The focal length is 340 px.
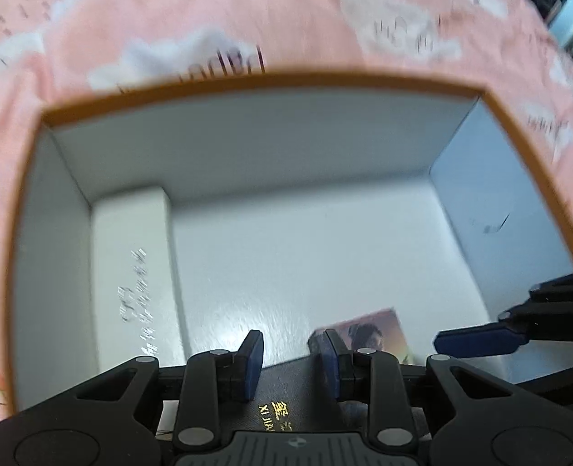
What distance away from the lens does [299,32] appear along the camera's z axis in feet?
0.920

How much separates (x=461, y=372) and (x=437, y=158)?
0.248 metres

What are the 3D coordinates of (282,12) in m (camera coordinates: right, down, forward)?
(-0.006, -0.212, 0.275)

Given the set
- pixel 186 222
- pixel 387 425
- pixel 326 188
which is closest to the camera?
pixel 387 425

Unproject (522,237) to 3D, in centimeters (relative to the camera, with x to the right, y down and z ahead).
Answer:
(16.9, 0.0, 20.0)

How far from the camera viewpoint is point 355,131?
0.777ft

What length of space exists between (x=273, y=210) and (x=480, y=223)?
6.63 inches

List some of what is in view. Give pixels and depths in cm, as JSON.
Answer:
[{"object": "open cardboard box", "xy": [517, 135], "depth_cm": 19.1}, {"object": "white box", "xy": [134, 280], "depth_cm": 19.1}, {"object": "pink bedsheet", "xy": [249, 12], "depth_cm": 26.2}]

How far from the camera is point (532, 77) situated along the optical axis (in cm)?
47.0

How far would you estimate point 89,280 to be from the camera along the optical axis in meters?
0.186

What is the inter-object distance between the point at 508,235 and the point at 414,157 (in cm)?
10.8

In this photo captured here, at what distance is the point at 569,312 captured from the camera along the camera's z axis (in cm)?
10.9

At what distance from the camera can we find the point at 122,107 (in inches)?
6.53

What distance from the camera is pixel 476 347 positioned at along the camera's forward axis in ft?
0.521

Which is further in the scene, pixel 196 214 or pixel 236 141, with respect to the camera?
pixel 196 214

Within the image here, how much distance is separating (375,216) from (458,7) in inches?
25.48

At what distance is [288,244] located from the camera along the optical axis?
24.9 centimetres

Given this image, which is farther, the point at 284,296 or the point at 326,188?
the point at 326,188
